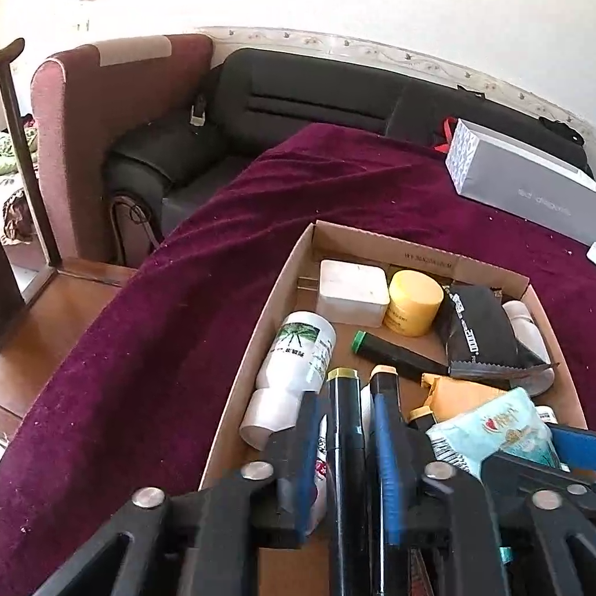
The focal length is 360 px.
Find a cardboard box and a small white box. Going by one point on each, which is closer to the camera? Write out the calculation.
Cardboard box: at (492, 168), depth: about 46.0 cm
Small white box: at (353, 291), depth: about 24.3 cm
Comparison: 24.3 < 46.0
Answer: small white box
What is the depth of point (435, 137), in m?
1.31
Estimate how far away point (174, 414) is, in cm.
17.1
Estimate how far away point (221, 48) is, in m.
1.33
